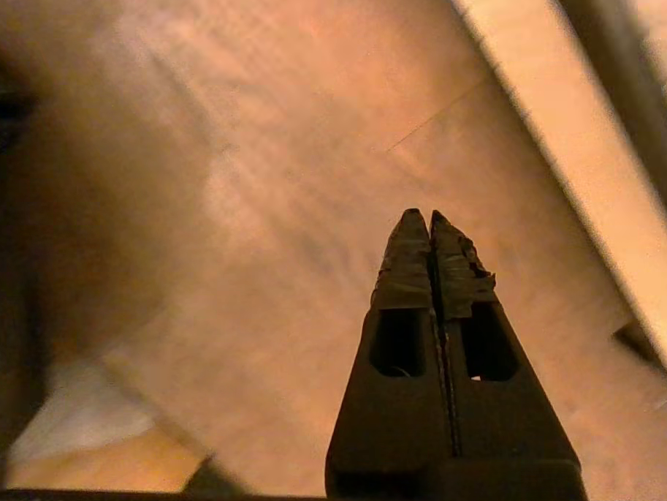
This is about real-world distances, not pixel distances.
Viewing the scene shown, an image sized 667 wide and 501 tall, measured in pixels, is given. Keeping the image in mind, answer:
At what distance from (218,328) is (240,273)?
6.2 centimetres

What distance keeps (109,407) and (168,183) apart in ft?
0.765

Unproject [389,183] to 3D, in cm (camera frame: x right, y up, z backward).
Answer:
(6.0, 7.0, -48.7)

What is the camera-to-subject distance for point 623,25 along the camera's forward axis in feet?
0.552

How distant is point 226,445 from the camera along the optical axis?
20.43 inches

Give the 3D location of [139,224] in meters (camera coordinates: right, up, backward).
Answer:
(-0.188, 0.025, -0.483)

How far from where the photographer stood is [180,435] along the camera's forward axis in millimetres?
509

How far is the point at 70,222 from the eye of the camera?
47.4 centimetres

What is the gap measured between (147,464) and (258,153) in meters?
0.342

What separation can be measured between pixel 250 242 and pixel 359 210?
0.116m

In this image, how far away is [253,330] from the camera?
0.507 m

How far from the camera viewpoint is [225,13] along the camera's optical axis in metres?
0.444

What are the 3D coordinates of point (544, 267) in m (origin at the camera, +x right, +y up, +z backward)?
(0.242, -0.019, -0.515)

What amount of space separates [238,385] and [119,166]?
25.0 centimetres

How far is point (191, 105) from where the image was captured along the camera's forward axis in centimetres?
46.2

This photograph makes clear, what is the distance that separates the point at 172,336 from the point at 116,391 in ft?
0.253

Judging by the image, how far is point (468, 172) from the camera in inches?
19.19

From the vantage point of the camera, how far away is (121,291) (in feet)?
1.594
